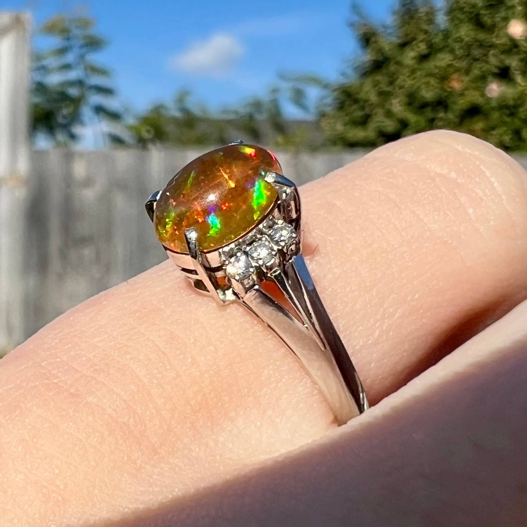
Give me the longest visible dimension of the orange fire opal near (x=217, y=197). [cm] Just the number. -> 1.0
